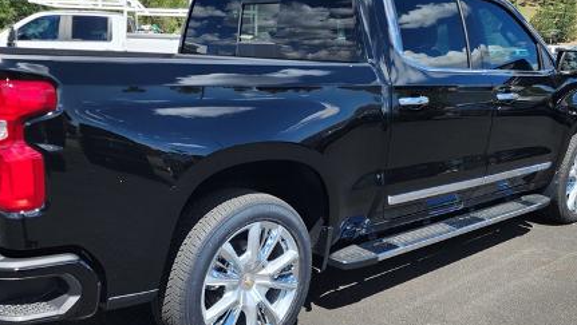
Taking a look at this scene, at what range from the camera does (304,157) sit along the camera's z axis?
2.97 metres

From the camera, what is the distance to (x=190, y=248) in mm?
2595

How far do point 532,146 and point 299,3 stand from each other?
2.22 m

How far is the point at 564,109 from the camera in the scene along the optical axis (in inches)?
196

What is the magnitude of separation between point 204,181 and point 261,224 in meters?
0.38

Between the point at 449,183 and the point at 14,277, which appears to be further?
the point at 449,183

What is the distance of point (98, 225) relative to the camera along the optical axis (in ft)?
7.45

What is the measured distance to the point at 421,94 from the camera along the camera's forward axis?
354cm

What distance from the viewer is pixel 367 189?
3383 millimetres

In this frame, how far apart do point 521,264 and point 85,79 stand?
359cm

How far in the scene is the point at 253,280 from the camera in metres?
2.92

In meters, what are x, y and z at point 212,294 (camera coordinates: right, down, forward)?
(-0.37, 0.64, 2.85)

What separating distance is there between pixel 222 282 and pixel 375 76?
55.0 inches

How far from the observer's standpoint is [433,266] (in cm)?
441

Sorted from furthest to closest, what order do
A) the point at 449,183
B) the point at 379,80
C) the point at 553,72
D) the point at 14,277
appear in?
the point at 553,72 → the point at 449,183 → the point at 379,80 → the point at 14,277

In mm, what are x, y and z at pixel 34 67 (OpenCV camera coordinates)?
(-903, -339, 2070)

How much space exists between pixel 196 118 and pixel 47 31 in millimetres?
12663

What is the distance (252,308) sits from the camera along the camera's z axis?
292 cm

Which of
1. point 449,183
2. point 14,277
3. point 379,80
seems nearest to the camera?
point 14,277

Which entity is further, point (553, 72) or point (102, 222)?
point (553, 72)

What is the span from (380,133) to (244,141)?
3.18ft

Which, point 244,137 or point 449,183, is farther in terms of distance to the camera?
point 449,183

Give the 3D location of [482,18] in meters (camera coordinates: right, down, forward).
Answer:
(1.31, -0.98, 4.24)
